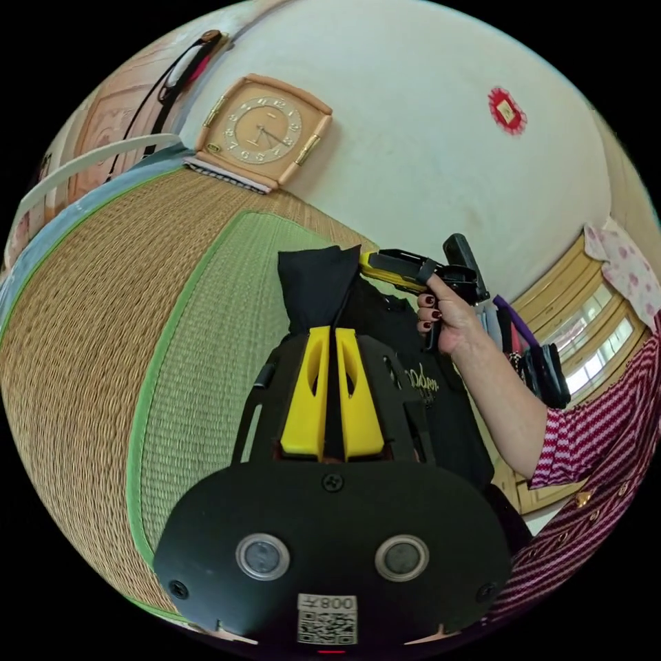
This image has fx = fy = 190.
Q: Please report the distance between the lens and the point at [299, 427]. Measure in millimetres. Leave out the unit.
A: 67
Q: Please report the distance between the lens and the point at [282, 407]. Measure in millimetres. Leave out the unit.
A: 74
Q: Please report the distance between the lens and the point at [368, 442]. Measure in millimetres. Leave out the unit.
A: 63
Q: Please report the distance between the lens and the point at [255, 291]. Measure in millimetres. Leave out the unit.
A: 278
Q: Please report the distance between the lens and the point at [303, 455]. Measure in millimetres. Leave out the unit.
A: 61
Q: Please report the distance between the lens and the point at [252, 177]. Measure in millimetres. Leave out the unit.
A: 479
